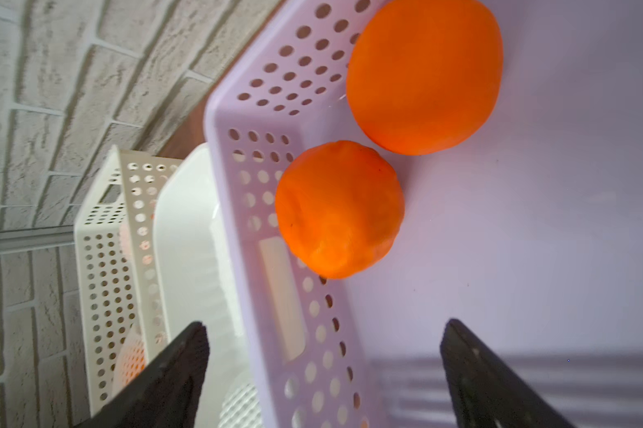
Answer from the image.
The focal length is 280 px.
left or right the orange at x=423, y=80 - Right.
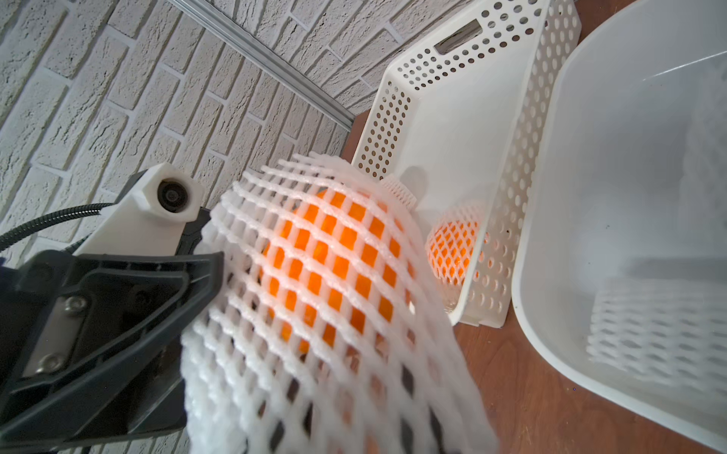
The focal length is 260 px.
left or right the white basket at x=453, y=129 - Right.
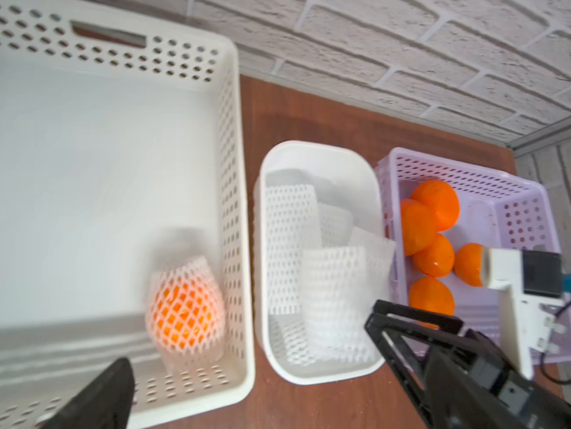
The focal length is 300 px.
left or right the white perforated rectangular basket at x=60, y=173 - Left.
